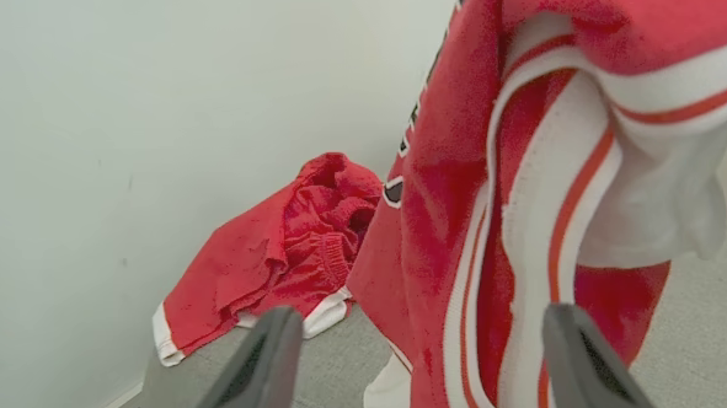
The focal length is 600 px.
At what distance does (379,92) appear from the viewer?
1.162 metres

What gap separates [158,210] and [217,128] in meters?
0.138

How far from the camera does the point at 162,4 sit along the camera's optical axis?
72.0 centimetres

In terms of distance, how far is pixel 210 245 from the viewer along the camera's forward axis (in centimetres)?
54.5

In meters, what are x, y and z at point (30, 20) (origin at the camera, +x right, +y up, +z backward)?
(-0.309, 0.170, -0.599)

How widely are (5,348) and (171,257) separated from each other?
229 millimetres

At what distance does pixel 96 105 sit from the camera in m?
0.677

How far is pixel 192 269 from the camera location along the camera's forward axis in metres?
0.544

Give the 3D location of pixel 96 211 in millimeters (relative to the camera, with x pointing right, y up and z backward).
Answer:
(-302, -11, -708)

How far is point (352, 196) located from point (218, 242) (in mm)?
127

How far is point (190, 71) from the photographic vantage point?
0.774 metres

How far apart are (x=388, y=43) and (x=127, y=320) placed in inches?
26.34

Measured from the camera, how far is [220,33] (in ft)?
2.626

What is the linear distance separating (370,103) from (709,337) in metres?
0.785

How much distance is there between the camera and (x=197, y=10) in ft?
2.498

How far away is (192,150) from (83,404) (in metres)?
0.351

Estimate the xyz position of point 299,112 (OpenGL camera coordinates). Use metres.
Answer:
(-0.097, 0.142, -0.977)

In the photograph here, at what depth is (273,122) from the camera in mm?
927
